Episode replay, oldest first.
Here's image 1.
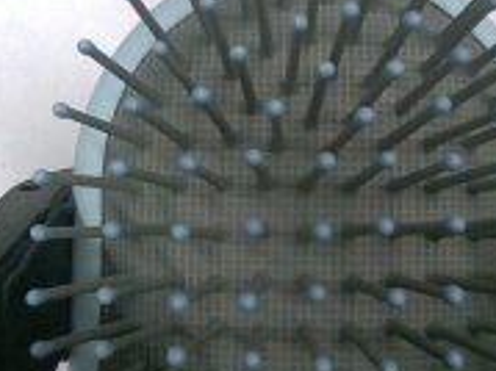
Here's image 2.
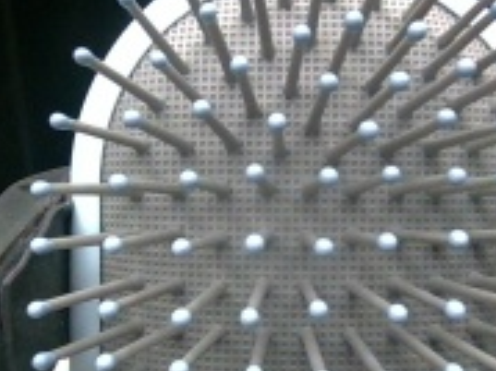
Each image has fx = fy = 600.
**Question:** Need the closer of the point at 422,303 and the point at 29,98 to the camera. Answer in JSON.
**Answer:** {"value": "point at 422,303"}

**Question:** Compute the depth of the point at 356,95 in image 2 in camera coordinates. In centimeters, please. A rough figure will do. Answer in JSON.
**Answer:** {"value_cm": 9}

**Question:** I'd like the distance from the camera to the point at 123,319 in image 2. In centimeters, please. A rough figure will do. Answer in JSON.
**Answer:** {"value_cm": 9}

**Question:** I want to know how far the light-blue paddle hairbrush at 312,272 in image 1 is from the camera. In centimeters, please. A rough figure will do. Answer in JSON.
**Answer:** {"value_cm": 8}

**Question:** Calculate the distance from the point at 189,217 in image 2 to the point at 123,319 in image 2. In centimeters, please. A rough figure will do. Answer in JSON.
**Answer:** {"value_cm": 2}

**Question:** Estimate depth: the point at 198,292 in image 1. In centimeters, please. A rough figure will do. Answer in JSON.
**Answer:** {"value_cm": 8}

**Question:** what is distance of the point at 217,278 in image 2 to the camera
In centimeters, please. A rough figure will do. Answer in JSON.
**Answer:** {"value_cm": 9}

